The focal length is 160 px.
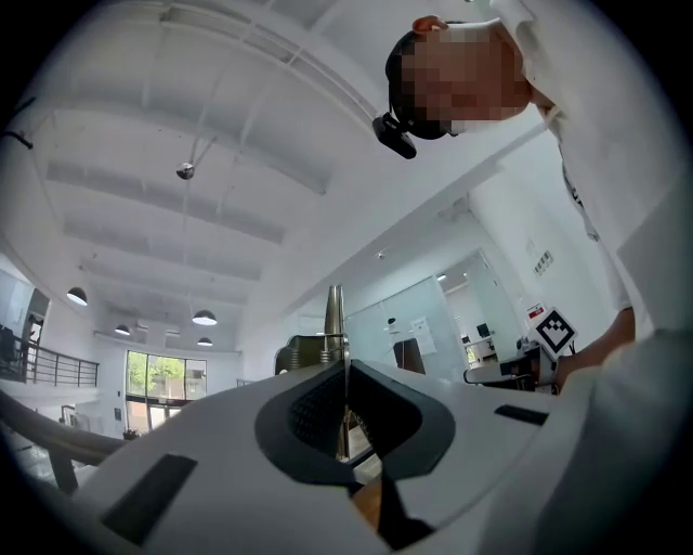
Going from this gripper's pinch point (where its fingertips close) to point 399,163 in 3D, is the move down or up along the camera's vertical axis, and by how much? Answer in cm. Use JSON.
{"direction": "up", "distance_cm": 120.7}

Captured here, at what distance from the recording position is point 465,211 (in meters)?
2.52

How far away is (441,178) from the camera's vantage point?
3.392ft

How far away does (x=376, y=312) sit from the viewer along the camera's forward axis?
355.5cm

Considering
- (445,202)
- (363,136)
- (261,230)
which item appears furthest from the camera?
(261,230)

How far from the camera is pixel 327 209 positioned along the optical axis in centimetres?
215.4

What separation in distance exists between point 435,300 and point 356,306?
1.84 metres

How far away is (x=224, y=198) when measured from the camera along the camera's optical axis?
7.026 feet

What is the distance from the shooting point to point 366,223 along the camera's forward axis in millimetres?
1536

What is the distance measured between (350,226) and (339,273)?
0.54 meters

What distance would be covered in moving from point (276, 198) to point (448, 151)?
2.44 meters

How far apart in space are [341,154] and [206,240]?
114.07 inches

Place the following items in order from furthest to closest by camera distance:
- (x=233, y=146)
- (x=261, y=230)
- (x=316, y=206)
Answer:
(x=261, y=230) → (x=316, y=206) → (x=233, y=146)

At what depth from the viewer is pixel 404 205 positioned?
1.25 meters

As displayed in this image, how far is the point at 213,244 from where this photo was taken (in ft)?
8.94

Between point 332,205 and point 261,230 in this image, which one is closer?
point 332,205

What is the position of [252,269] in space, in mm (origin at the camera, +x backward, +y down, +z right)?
(-3669, -262, -2271)

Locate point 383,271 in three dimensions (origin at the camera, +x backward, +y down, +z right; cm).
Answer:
(-357.6, -19.0, 83.6)

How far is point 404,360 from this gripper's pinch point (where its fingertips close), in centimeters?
117.2

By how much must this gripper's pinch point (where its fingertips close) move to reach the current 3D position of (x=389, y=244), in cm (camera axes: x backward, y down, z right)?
(-141.5, -39.7, 40.6)

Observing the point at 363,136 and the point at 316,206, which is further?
the point at 316,206

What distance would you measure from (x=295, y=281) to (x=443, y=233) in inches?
109.94

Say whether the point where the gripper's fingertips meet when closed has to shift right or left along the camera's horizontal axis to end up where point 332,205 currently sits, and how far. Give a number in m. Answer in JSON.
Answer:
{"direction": "left", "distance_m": 0.185}

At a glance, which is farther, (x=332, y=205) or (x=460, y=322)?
(x=460, y=322)

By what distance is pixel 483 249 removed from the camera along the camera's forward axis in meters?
2.25

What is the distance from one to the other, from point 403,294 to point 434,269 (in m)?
0.79

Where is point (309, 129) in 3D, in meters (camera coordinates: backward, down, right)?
(-1.580, -1.867, -0.459)
